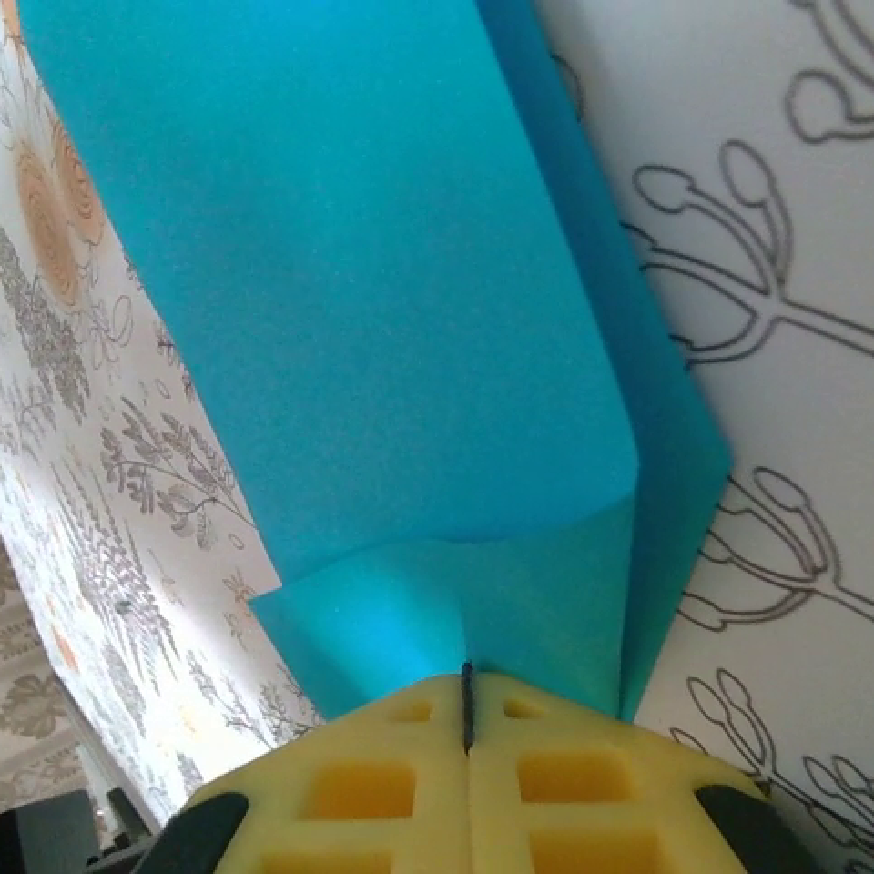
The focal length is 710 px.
Need to align with the paper located at x=350, y=274: what's my horizontal and vertical correction in centimetres? A rough figure will do. Reply in plain English. Answer: Correction is 1 cm left and 5 cm up.
Is the gripper going to be short of the paper located at x=350, y=274 even after moving 3 cm in the direction it points? Return a boolean. Answer: false
